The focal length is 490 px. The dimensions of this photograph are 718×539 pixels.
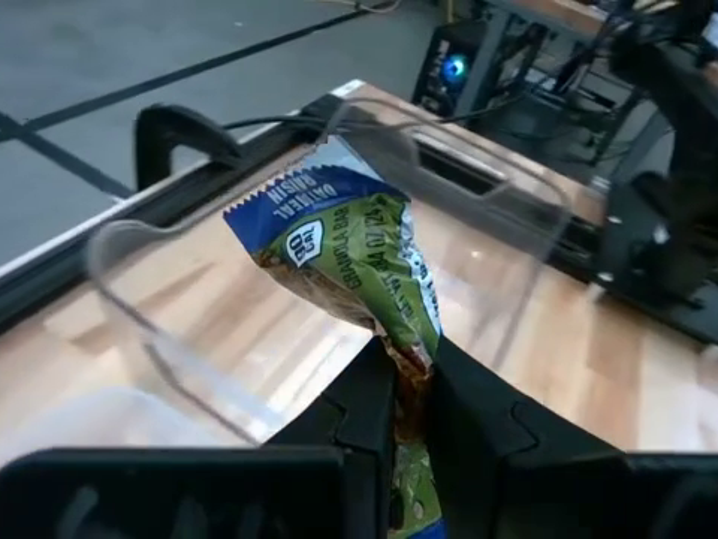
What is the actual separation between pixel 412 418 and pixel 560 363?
0.298 metres

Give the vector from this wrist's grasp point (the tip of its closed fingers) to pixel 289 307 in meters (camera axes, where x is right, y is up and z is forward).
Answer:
(-0.060, -0.006, 0.225)

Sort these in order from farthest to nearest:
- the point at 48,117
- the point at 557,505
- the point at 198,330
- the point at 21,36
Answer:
the point at 21,36 → the point at 48,117 → the point at 198,330 → the point at 557,505

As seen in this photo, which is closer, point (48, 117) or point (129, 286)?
point (129, 286)

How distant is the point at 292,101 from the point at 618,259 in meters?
2.071

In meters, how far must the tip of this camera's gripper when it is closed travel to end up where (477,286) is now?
0.300

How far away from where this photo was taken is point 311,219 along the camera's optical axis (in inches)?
3.83

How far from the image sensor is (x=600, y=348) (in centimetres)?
37.5

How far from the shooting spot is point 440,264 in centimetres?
40.7

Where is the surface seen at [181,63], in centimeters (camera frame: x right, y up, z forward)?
(-86.2, 100.2, 237.2)

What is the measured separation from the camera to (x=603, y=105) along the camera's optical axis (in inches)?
102.44

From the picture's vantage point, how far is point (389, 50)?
3.053 m

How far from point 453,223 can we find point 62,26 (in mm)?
2734

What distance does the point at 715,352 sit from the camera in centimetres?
39.2

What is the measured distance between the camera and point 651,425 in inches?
12.95

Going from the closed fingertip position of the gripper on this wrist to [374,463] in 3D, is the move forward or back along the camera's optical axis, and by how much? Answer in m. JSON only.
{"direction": "back", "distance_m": 0.052}

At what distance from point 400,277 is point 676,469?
2.46 inches

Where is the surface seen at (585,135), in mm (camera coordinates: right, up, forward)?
(1176, 694, 2486)

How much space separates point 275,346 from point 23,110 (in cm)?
204.7

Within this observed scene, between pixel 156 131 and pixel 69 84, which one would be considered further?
pixel 69 84

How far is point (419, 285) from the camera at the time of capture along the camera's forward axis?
9.5 centimetres

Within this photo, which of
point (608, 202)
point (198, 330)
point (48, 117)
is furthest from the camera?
point (48, 117)

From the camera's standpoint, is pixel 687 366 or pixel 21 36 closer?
pixel 687 366

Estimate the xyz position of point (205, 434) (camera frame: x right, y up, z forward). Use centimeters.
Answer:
(-8.1, -8.8, 25.6)

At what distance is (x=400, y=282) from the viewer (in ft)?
0.306

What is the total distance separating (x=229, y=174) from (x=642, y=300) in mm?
361

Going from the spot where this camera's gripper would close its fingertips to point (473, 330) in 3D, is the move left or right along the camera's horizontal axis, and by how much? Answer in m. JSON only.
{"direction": "right", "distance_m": 0.073}
